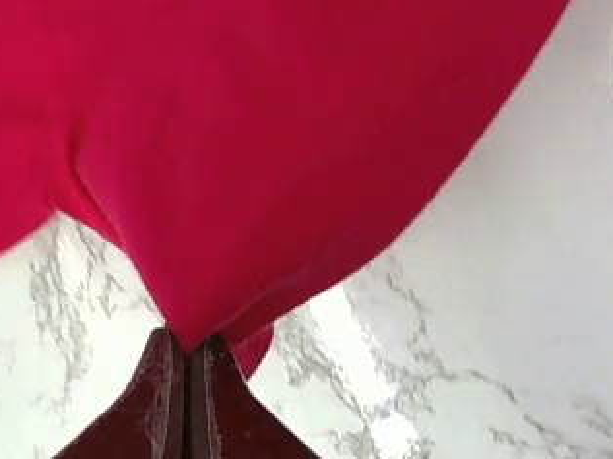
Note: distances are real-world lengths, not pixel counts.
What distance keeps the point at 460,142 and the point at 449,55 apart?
2.6cm

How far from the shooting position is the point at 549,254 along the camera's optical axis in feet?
0.781

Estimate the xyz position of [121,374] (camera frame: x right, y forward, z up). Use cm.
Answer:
(-7.4, 29.4, -5.8)

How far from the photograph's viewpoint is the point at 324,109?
0.732 ft

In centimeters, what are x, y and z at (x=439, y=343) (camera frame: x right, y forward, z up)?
(4.2, 25.5, -3.7)

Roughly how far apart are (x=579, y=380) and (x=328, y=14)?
13.5cm

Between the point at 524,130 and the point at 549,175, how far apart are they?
15mm

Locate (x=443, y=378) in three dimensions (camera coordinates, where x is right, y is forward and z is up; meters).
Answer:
(0.044, 0.258, -0.049)

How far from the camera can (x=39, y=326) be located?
29.9 centimetres

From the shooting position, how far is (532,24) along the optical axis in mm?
218

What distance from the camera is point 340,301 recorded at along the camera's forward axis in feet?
0.854

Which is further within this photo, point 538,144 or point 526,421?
point 526,421

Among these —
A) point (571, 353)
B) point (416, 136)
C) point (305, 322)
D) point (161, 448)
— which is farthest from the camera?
point (305, 322)

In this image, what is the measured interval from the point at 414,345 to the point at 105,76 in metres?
0.139

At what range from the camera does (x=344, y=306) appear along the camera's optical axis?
0.261 m

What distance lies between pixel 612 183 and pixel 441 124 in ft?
0.167

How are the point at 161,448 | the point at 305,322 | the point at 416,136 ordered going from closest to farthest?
1. the point at 161,448
2. the point at 416,136
3. the point at 305,322

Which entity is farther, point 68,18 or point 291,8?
point 68,18

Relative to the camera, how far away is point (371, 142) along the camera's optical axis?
0.221m

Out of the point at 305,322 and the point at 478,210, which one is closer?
the point at 478,210

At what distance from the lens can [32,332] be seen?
30.1cm

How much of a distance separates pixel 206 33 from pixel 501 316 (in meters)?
0.129

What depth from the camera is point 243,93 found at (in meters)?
0.232
